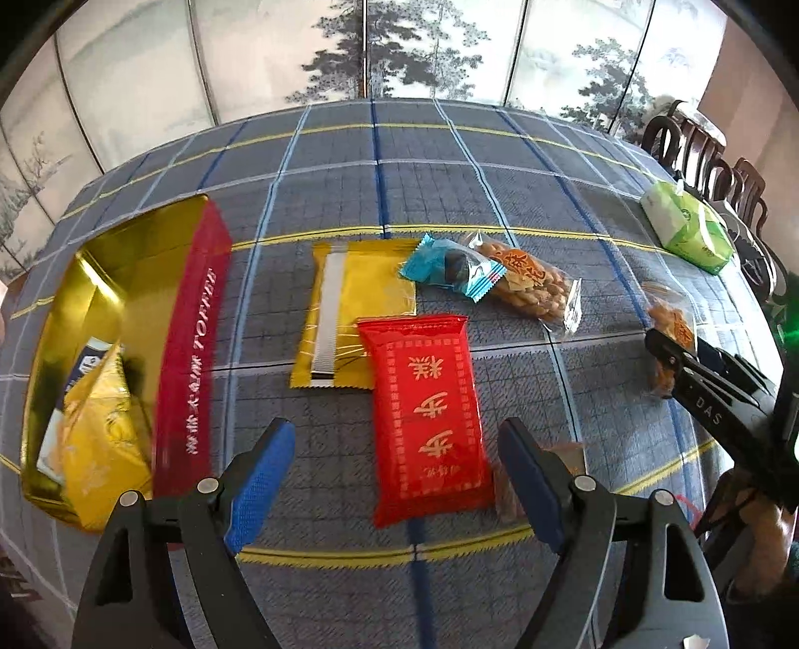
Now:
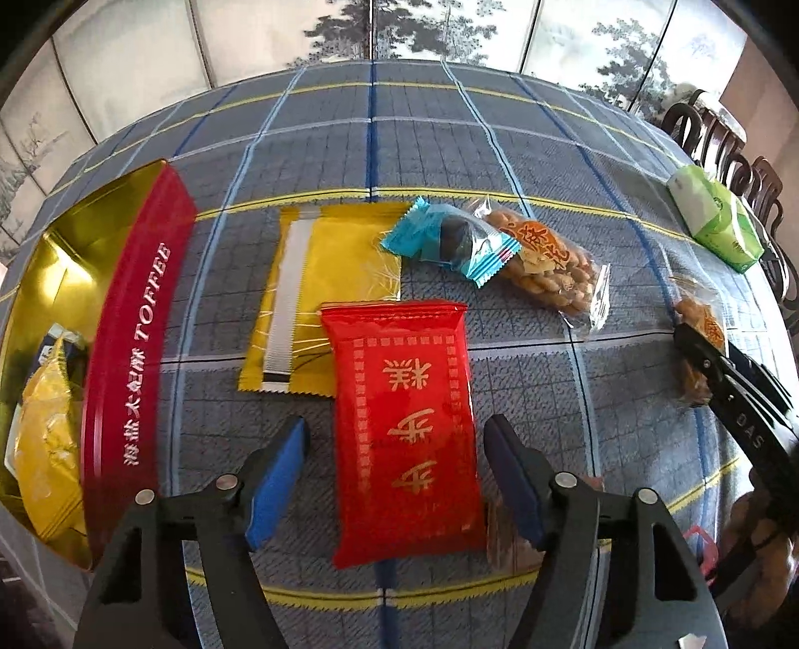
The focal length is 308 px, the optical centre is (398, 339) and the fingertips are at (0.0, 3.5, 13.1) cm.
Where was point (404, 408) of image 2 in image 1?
[425, 392]
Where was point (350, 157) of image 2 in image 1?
[363, 197]
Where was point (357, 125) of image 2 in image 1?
[366, 167]
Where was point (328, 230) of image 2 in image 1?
[357, 262]
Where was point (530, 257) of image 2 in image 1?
[514, 278]
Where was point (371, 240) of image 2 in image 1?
[391, 269]
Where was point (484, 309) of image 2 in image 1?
[480, 320]
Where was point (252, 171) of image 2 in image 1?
[278, 209]
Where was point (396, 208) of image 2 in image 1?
[408, 244]
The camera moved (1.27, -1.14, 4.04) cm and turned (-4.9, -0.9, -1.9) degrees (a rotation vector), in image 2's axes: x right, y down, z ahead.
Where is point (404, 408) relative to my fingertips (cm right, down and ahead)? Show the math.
In image 1: (425, 392)
Lens distortion: small
Corrected for the turn = (425, 392) rotated by (4.9, 0.9, 1.9) degrees = (428, 366)
Shift in y = 366 - 408 = -42 px
Pixels from centre = 366 - 339 = 27 px
Depth = (focal length * move down - pixels from centre * move ahead) / shift = (308 * (-1.14) - 27 * 4.04) / (-42) = (-351.12 - 109.08) / (-42) = -460.2 / (-42) = 11.0 cm
Right of the camera = (x - centre x) * depth / focal length = (404 - 398) * 11.0 / 308 = 0.2 cm
Down from the camera = (y - centre y) * depth / focal length = (408 - 339) * 11.0 / 308 = 2.5 cm
Offset = (right, down, depth) - fingertips = (0.2, 2.5, 11.0) - (0.0, 3.5, 13.1) = (0.2, -1.0, -2.1) cm
Would closing now pinch that exact spot? maybe
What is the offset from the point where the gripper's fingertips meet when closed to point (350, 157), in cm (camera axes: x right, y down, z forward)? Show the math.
In image 1: (363, 197)
Lens distortion: too large to triangulate
Estimated depth ~ 19.2 cm
Right of the camera ~ -3.5 cm
Down from the camera ~ -13.1 cm
Offset = (right, down, depth) - fingertips = (-3.5, -13.1, 19.2) - (0.0, 3.5, 13.1) = (-3.5, -16.6, 6.1) cm
Would closing now pinch that exact spot? no
